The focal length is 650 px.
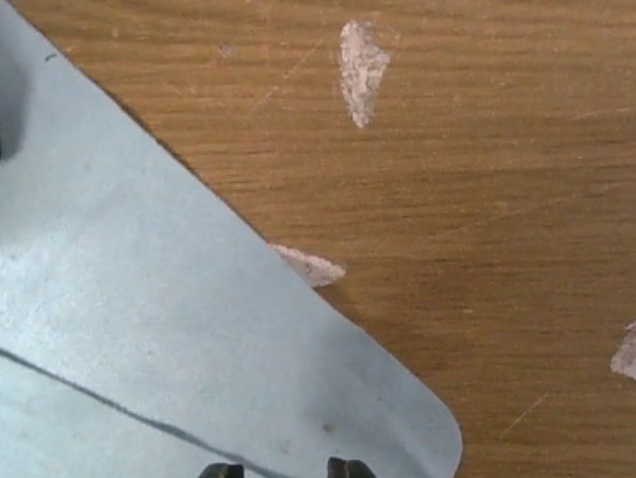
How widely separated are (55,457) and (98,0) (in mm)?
89

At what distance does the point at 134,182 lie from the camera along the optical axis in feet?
0.395

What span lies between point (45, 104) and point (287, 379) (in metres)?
0.070

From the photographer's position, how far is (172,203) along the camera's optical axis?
0.119 meters

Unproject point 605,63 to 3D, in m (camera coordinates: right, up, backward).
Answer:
(0.047, 0.028, -0.109)

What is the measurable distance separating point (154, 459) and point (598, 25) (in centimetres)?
10.9

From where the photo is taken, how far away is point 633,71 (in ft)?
0.354

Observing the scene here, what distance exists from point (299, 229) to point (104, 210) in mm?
38

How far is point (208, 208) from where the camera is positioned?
0.118 m

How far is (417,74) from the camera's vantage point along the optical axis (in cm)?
11.3

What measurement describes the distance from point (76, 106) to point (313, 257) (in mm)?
54

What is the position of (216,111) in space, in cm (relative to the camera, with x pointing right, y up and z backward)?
(-1.9, 2.3, -11.8)

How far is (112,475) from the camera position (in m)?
0.122

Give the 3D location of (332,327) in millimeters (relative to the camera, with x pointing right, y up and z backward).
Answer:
(2, -16, -115)

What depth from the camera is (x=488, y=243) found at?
0.111m

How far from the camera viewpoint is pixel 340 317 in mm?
115

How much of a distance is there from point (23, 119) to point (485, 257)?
3.56 inches

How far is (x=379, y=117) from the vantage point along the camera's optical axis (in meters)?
0.114
